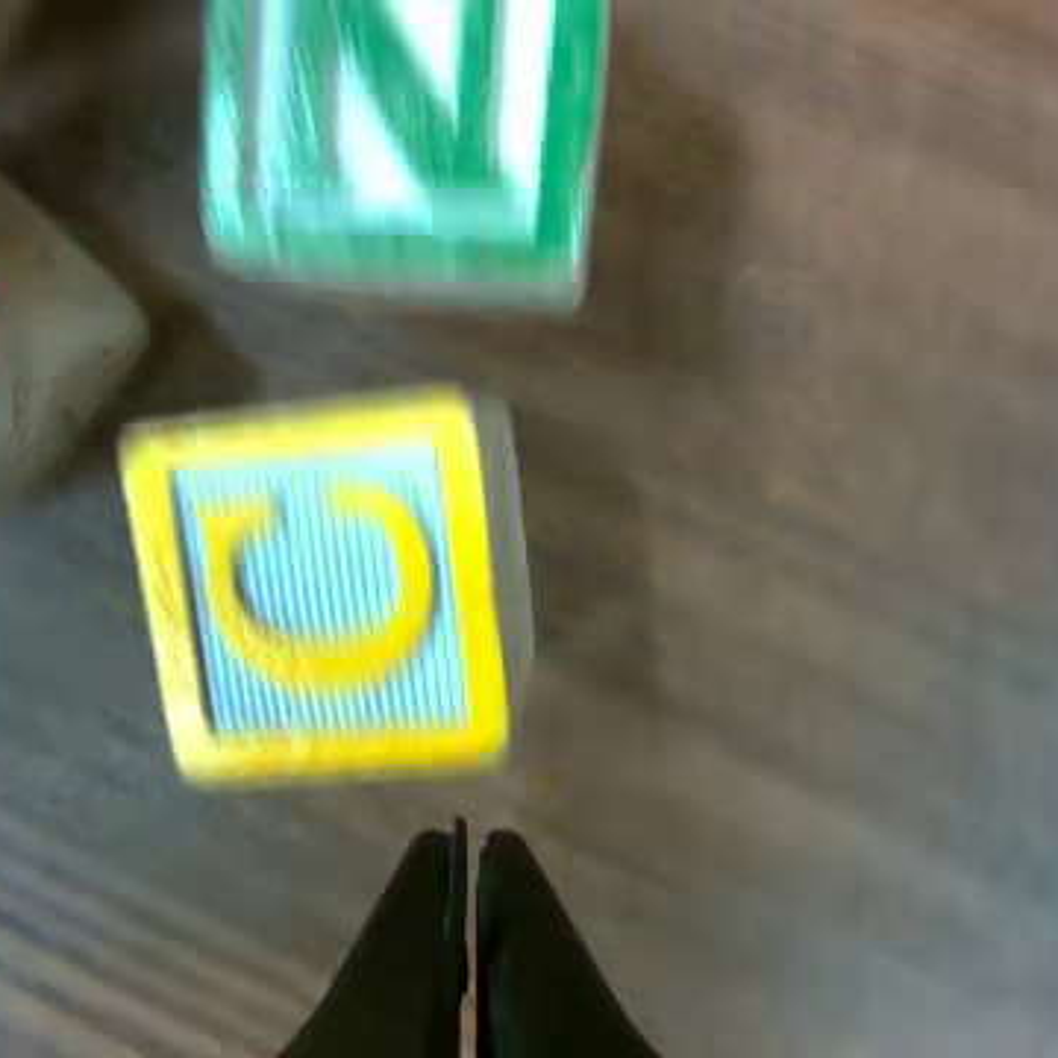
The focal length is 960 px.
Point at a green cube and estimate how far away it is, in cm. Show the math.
Position in the image: (404, 113)
Opposite edges: (206, 139), (593, 154)
Apparent span = sqrt((593 - 206)^2 + (154 - 139)^2) = 387 px
Real span ≈ 2.9 cm
Distance = focal length * real span / apparent span = 960 * 2.9 / 387 = 7.2 cm
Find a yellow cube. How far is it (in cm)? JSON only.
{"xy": [324, 512], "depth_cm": 7.9}
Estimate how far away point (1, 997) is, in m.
0.123
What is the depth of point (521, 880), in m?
0.080
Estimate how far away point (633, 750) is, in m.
0.107
